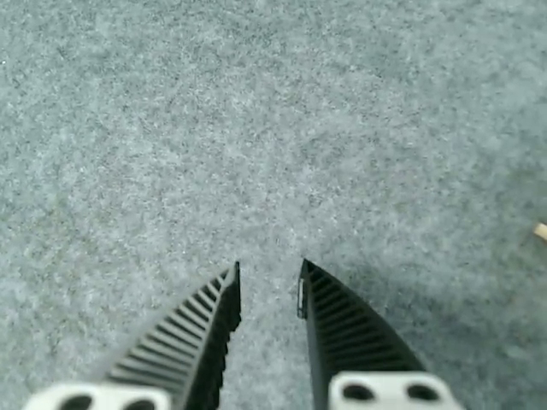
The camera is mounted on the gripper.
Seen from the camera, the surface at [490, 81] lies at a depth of one hundred sixty-four millimetres.
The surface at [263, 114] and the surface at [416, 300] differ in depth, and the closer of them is the surface at [416, 300].
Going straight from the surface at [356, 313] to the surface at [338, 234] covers sixty-one millimetres.
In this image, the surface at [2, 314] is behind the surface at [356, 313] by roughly seventy-five millimetres.
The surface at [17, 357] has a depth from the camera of one hundred seventy millimetres.
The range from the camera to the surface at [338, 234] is one hundred fifty-nine millimetres.
